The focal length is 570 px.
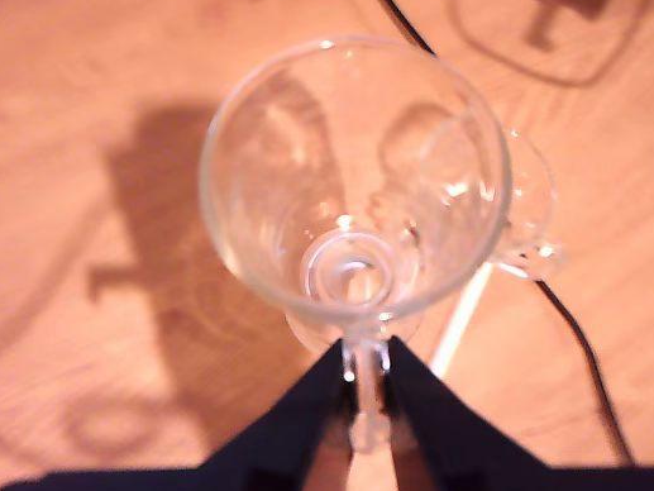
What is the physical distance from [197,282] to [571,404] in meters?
0.235

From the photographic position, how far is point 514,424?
13.33 inches

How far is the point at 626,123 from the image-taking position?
0.379m

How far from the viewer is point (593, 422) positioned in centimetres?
34.2

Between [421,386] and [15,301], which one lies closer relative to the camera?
[421,386]

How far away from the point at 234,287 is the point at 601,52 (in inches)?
11.60

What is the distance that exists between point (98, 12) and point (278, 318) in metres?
0.223

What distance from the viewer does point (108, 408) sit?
1.064 feet

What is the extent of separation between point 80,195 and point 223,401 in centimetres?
14.7

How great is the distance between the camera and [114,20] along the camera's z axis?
36.4cm

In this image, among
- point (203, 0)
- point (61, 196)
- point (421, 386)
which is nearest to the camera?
point (421, 386)

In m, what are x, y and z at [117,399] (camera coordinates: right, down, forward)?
(-0.116, 0.085, 0.325)

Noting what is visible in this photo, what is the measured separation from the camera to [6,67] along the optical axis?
0.354 metres

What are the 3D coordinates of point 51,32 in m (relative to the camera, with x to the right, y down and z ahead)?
(-0.169, -0.132, 0.360)

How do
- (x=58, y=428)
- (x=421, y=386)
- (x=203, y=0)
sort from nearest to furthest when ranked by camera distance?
1. (x=421, y=386)
2. (x=58, y=428)
3. (x=203, y=0)

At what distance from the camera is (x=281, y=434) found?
0.293 feet

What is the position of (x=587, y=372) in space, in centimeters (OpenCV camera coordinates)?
(16.0, 7.8, 34.7)

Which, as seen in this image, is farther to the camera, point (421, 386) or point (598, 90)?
point (598, 90)

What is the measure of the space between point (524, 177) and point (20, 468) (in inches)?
13.25

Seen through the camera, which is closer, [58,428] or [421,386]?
[421,386]

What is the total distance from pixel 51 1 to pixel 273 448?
370 mm

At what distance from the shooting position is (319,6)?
377 mm

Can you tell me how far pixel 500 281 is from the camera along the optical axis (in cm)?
35.4
